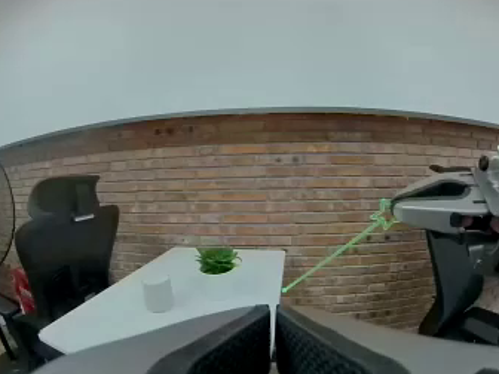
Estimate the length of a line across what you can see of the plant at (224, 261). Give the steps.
True size ≈ 13.0 cm
Edge pixels: (198, 261), (239, 261)
Size in the image = 239 - 198 = 41 px
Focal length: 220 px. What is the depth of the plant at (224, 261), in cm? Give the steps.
Distance from the camera = focal length * true size / size in the image = 220 * 13.0 / 41 = 69.8 cm
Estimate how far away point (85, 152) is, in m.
1.158
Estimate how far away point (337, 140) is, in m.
1.097
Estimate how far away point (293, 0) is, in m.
0.901
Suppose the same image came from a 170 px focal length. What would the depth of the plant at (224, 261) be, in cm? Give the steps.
Distance from the camera = focal length * true size / size in the image = 170 * 13.0 / 41 = 53.9 cm
